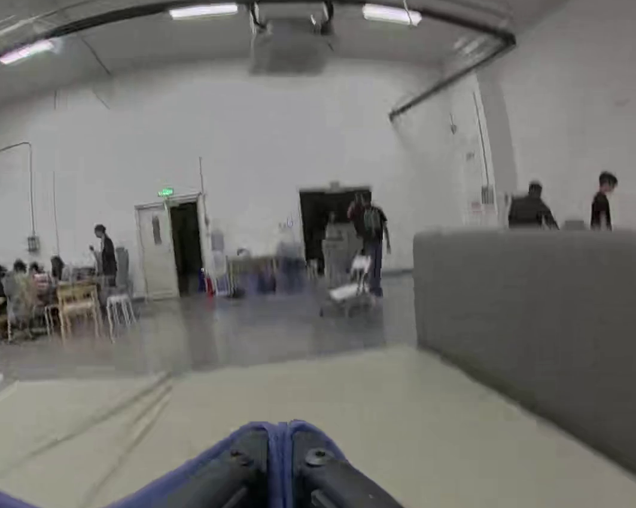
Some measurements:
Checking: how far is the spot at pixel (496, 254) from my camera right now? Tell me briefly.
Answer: Maybe 105.8 cm.
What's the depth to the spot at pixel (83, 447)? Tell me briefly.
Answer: 72.5 cm, roughly.
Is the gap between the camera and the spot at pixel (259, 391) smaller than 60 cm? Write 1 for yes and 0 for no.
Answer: 0
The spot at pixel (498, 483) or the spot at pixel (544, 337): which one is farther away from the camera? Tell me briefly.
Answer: That's the spot at pixel (544, 337).
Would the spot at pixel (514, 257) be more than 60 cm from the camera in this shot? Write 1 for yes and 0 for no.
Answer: 1
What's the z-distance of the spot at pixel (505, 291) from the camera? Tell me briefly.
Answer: Roughly 101.0 cm.
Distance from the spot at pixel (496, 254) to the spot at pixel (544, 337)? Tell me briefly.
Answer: Straight line: 33.4 cm.
